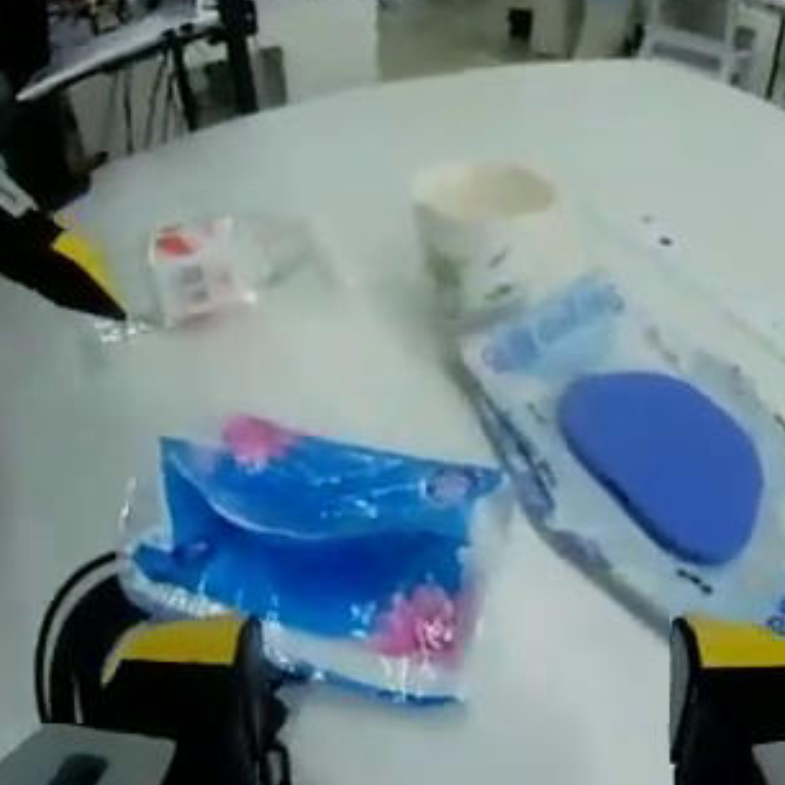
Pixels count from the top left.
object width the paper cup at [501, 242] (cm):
7.2
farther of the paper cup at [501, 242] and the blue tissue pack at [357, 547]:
paper cup
